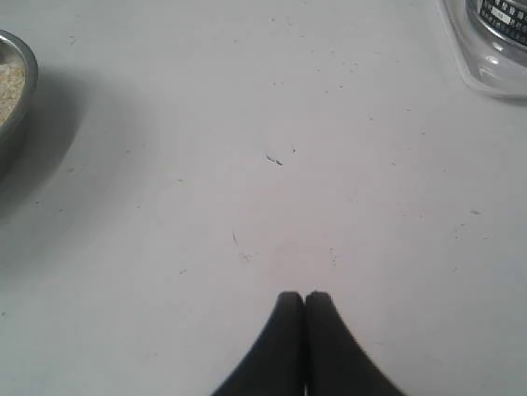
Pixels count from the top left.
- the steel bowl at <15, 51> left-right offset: left by 21.8 cm
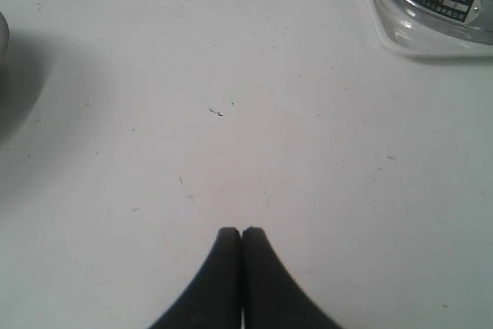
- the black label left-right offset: right by 18.3 cm
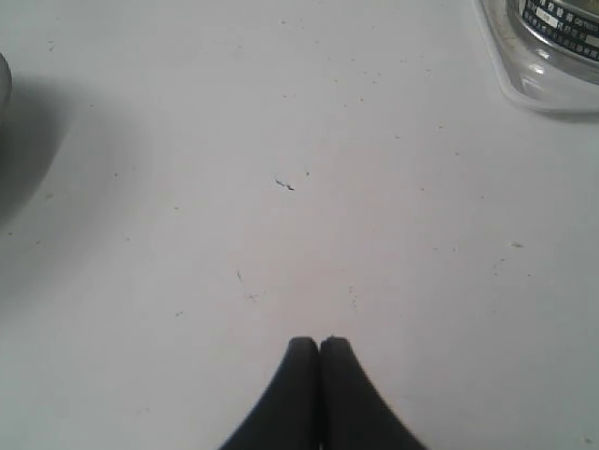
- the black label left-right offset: right by 18.0 cm
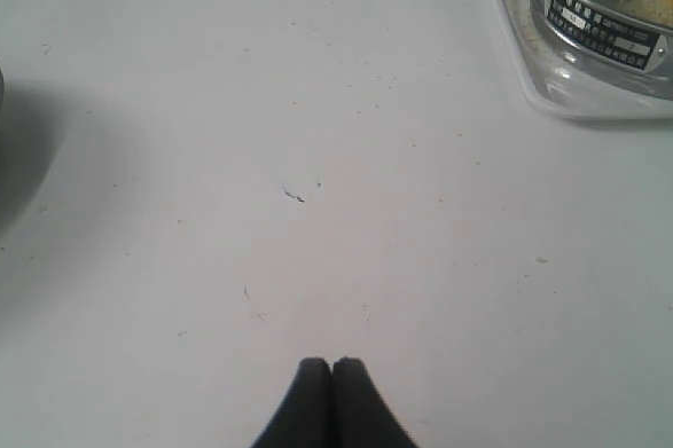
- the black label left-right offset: right by 18.3 cm
